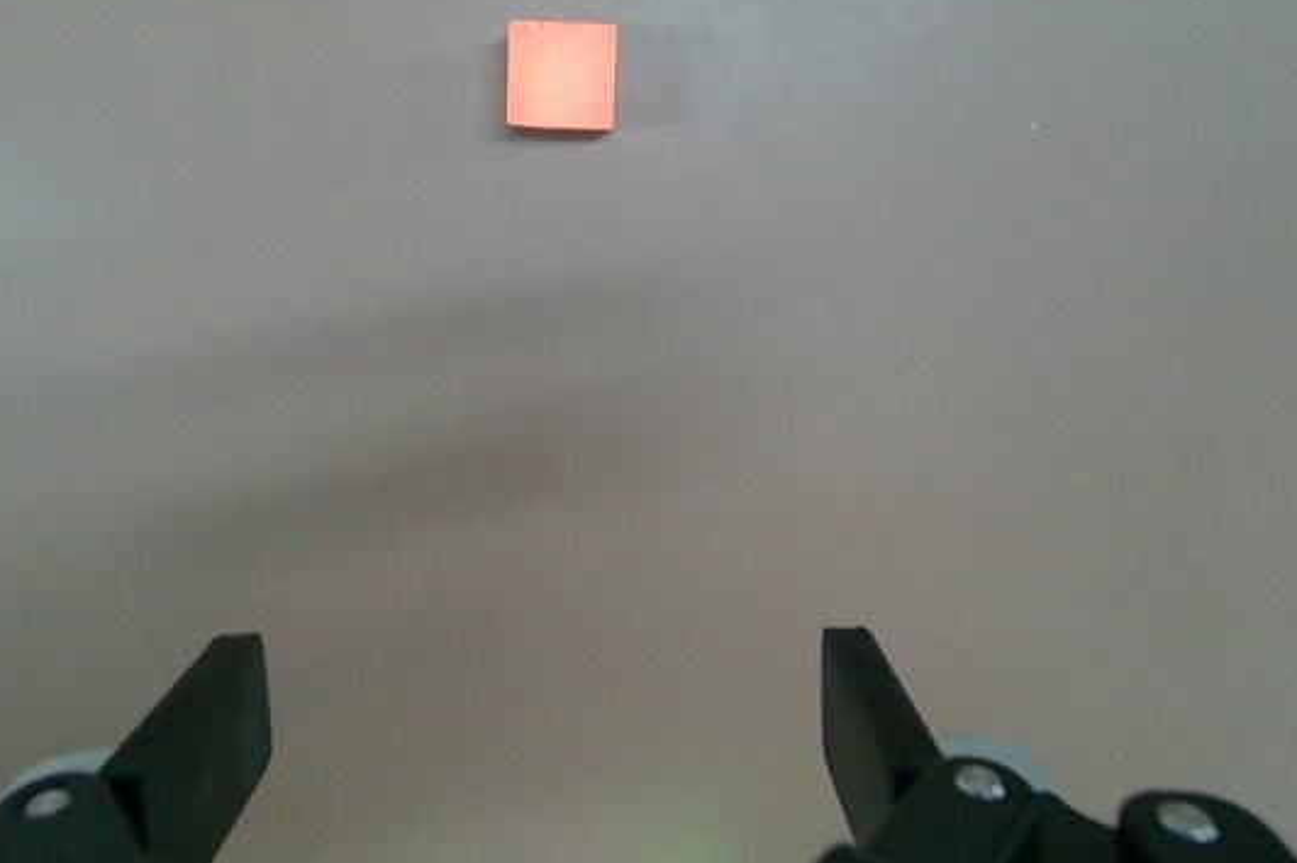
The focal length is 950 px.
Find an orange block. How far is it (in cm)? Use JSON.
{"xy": [561, 76], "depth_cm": 55.0}
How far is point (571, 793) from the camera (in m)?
0.683
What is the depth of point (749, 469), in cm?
64.3
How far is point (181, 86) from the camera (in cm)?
59.2
